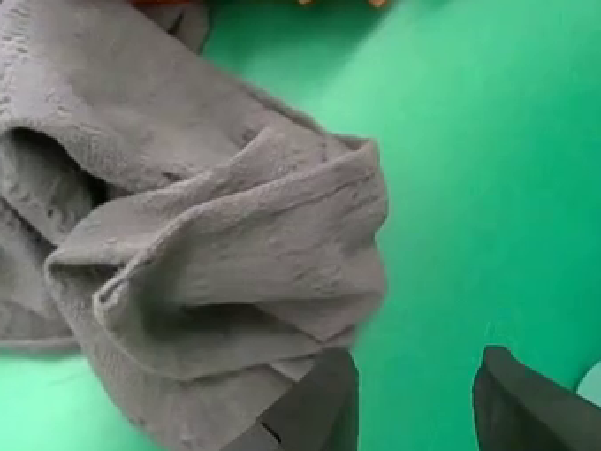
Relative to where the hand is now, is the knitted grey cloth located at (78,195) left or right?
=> left
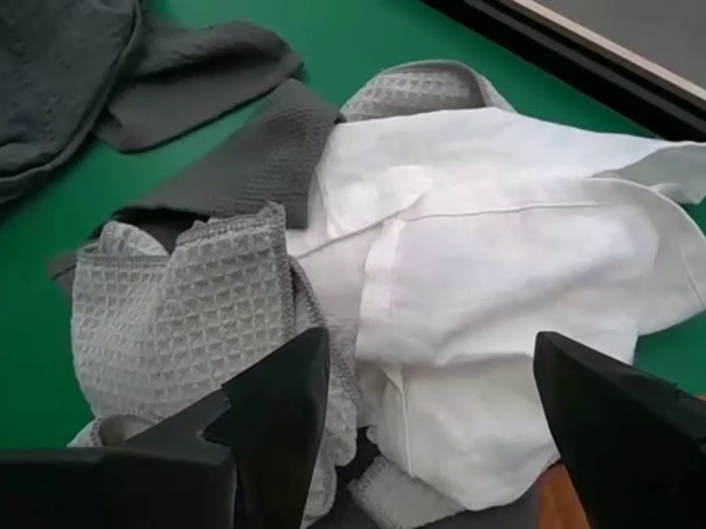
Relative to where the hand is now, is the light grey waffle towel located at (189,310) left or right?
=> left
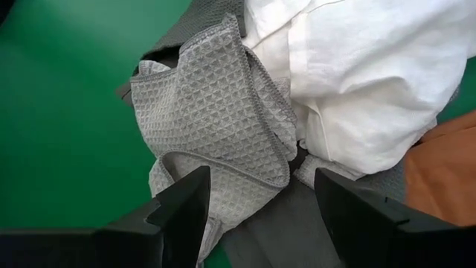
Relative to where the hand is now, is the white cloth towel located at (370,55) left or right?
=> right
